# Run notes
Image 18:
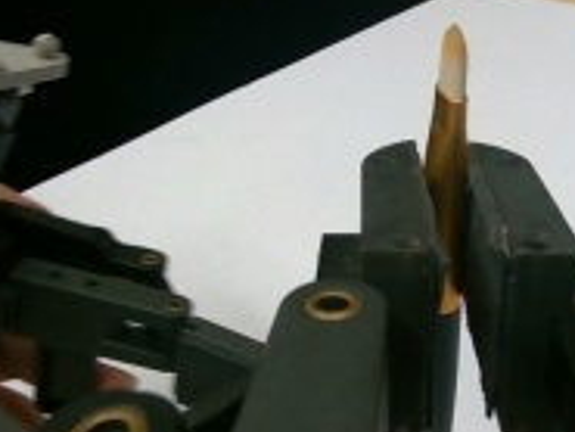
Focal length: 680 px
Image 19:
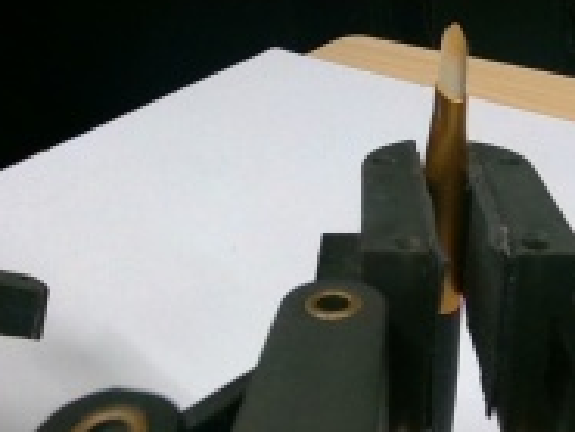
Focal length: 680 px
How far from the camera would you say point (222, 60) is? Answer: I'd estimate 158.1 cm.
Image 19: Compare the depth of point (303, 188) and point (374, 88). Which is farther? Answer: The farther one is point (374, 88).
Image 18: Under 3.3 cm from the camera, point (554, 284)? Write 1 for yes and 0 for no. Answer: 0
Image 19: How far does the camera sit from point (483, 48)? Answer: It's about 164.5 cm away.
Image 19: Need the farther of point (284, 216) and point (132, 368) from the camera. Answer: Point (284, 216) is further away.
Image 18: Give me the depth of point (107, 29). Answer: 116.3 cm.
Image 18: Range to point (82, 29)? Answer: Somewhere near 114.1 cm.
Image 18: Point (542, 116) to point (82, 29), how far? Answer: 92.4 cm or so.
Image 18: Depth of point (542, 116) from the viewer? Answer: Somewhere near 39.7 cm.
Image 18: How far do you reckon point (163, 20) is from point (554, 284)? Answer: Around 122.2 cm, point to point.
